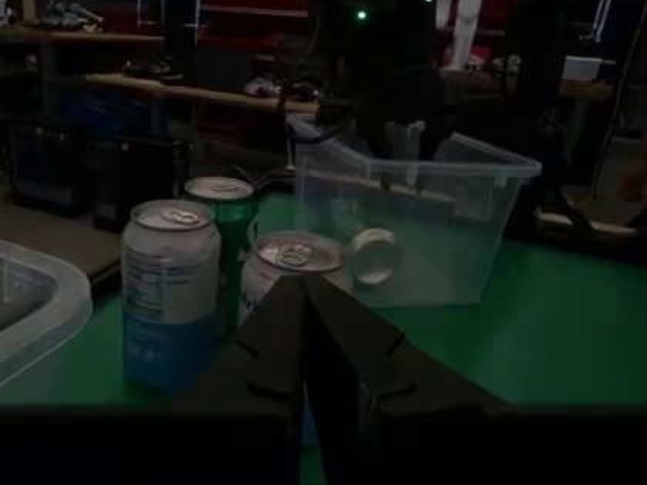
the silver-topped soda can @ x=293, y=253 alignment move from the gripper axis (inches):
right by 0.5, down by 2.4
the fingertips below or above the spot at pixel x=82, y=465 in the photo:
above
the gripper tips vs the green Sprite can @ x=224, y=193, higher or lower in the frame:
lower
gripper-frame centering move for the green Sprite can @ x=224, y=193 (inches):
left by 1.2, down by 2.4
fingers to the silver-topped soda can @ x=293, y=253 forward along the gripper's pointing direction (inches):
6.3
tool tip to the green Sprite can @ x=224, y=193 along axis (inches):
10.5
